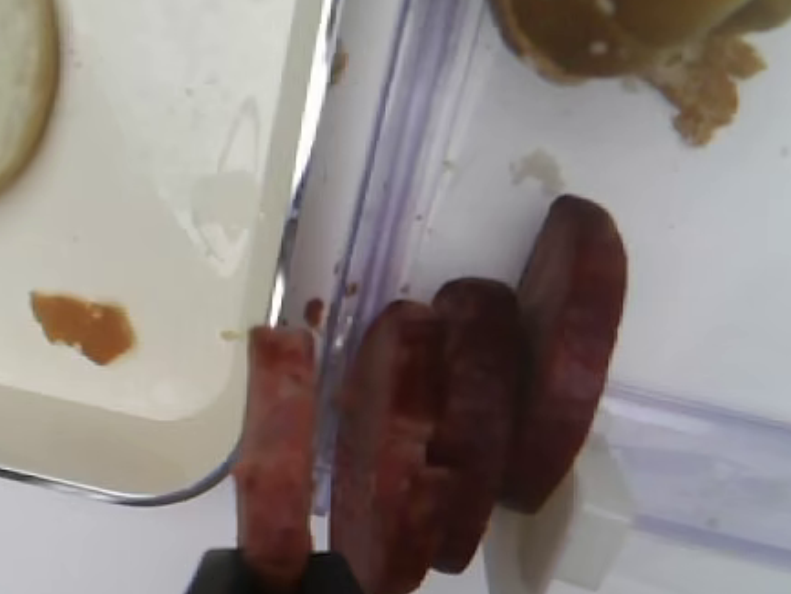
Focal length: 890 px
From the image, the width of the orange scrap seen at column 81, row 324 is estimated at 1.2 cm.
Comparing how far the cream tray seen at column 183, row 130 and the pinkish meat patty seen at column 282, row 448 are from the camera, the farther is the cream tray.
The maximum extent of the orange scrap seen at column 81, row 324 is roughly 2.5 cm.
